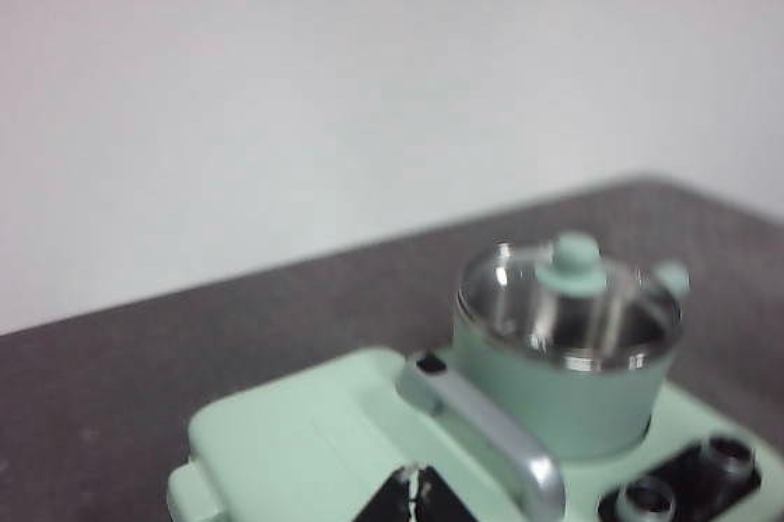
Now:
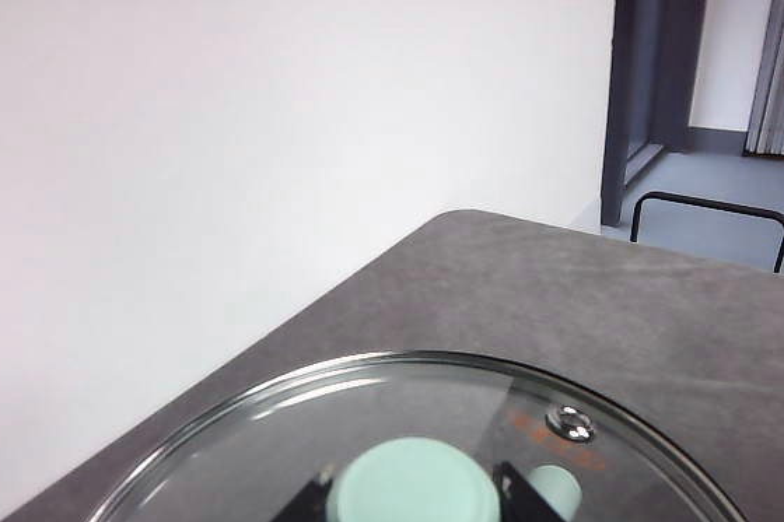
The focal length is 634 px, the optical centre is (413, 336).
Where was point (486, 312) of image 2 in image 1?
[651, 234]
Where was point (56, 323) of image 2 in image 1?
[368, 144]
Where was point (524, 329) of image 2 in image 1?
[679, 250]
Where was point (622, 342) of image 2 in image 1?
[757, 274]
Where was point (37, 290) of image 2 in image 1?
[366, 117]
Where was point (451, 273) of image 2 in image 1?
[631, 206]
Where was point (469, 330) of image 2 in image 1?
[634, 241]
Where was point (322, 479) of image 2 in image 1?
moved
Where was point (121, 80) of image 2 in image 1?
out of view
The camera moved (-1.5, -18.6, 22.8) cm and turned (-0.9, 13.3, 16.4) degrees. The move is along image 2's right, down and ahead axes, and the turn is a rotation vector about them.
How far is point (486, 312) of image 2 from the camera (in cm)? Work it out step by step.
Match in image 1: (651, 234)
Lens distortion: small
With the camera's turn undone = (651, 234) rotated by (0.9, -13.3, -16.4) degrees = (459, 190)
Shift in y = 190 - 312 = -122 px
Pixels from centre = 190 - 336 = -146 px
Depth = (focal length * move down - pixels from centre * move ahead) / shift = (634 * (-18.6) - (-146) * 22.8) / (-122) = (-11792.4 - (-3328.8)) / (-122) = -8463.6 / (-122) = 69.4 cm
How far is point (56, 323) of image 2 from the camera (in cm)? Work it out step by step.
Match in image 1: (368, 144)
Lens distortion: small
With the camera's turn undone = (368, 144) rotated by (0.9, -13.3, -16.4) degrees = (158, 166)
Shift in y = 166 - 323 = -157 px
Pixels from centre = 166 - 336 = -170 px
Depth = (focal length * move down - pixels from centre * move ahead) / shift = (634 * (-18.6) - (-170) * 22.8) / (-157) = (-11792.4 - (-3876)) / (-157) = -7916.4 / (-157) = 50.4 cm
